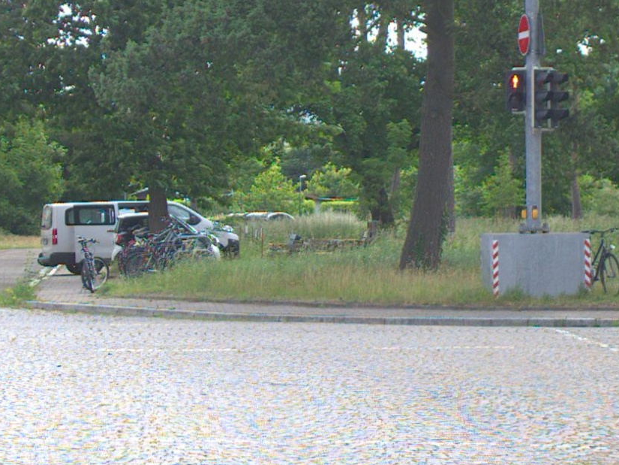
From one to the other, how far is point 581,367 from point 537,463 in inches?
361

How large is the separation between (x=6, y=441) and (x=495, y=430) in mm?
3479

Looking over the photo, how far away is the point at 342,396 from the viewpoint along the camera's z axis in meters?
21.1

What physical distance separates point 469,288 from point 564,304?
1.95 metres

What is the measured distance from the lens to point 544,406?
20.2 metres

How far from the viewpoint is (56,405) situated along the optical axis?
19.8 m

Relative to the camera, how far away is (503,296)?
37.6 m

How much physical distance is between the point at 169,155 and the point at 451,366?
1278 inches

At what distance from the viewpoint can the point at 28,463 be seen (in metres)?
15.5

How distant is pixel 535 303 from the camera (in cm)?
3709

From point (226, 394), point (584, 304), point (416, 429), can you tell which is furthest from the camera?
point (584, 304)

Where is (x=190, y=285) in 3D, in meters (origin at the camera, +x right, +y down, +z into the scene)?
(-2.03, 0.90, 43.64)

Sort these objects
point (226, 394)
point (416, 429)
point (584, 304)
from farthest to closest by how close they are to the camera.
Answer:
point (584, 304) → point (226, 394) → point (416, 429)

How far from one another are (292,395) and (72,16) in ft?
114

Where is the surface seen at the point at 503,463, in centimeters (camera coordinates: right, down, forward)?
(119, 141, 1588)

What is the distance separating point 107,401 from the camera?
20.4 metres

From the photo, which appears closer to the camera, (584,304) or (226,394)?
(226,394)

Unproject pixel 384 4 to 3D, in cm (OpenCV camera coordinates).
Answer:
(131, -394, 4503)

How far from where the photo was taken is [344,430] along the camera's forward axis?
706 inches

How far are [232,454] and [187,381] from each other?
262 inches

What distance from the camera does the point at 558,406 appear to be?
20230 millimetres

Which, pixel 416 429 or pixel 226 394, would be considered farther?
pixel 226 394
